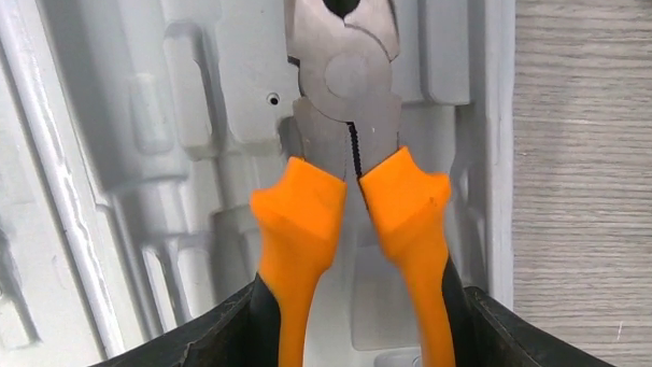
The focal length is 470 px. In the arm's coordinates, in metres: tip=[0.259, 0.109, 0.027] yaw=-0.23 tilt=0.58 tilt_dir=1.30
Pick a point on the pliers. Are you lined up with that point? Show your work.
Pliers: pixel (343, 43)
Going straight down, the gripper lands at: (366, 277)
Gap right in the image ≈ -0.005 m
Gap up in the image ≈ 0.073 m
Image right, in the arm's axes = (cos(yaw), sin(yaw)) = (cos(-0.23), sin(-0.23)) = (0.974, -0.228)
Image up, in the arm's axes = (-sin(yaw), cos(yaw)) = (0.228, 0.974)
Move = gap right * image right + gap up * image up = -0.005 * (0.974, -0.228) + 0.073 * (0.228, 0.974) = (0.012, 0.072) m
New position = tip + move = (0.259, 0.109) + (0.012, 0.072) = (0.271, 0.181) m
Distance to move = sqrt(0.012^2 + 0.072^2) = 0.073 m
Lined up (within 0.02 m)? 0.073 >= 0.02, so no
